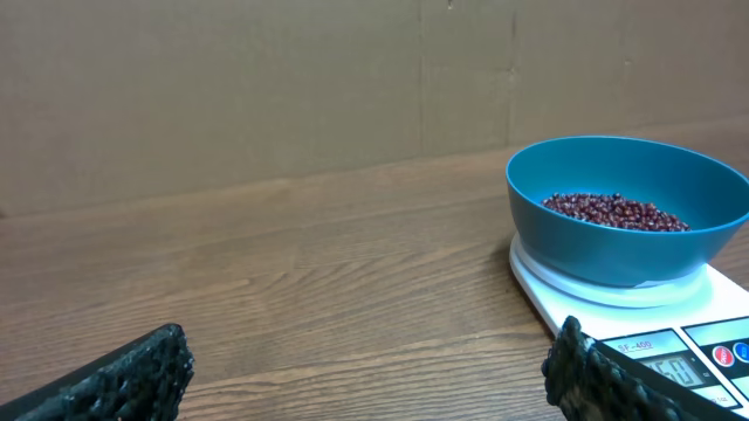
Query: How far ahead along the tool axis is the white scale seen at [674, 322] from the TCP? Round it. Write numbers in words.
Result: fourteen centimetres
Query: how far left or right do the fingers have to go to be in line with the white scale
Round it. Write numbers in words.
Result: twenty-two centimetres right
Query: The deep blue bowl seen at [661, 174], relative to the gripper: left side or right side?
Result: right
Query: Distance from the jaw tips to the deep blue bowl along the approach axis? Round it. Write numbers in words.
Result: twenty-five centimetres
